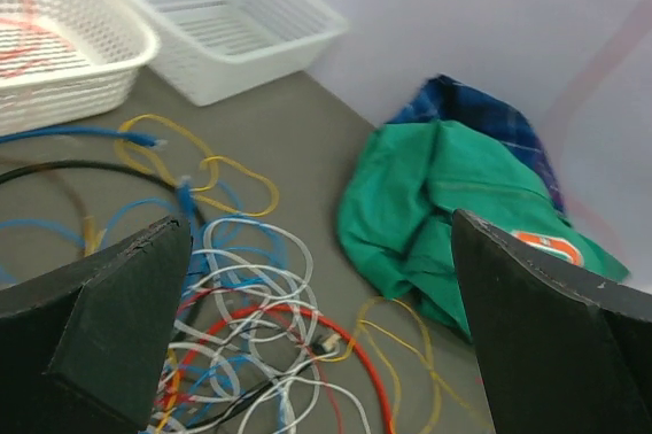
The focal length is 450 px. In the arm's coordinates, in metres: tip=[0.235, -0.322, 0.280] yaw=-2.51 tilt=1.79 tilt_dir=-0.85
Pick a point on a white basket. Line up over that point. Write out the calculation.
White basket: pixel (82, 77)
Going straight down, the gripper lands: below the picture
Offset right in the picture ~ -0.180 m
Offset up in the picture ~ 0.280 m
Picture right, in the arm's axes = (cos(yaw), sin(yaw)) = (cos(-2.51), sin(-2.51)) = (-0.807, -0.590)
Picture up, in the arm's axes = (-sin(yaw), cos(yaw)) = (0.590, -0.807)
Move = offset right * picture right + offset up * picture up = -0.180 * (-0.807, -0.590) + 0.280 * (0.590, -0.807) = (0.310, -0.120) m
New position = tip + move = (0.235, -0.322) + (0.310, -0.120) = (0.545, -0.442) m
Distance to move = sqrt(0.310**2 + (-0.120)**2) = 0.332 m
Lined up already (within 0.02 m)? 0.332 >= 0.02, so no
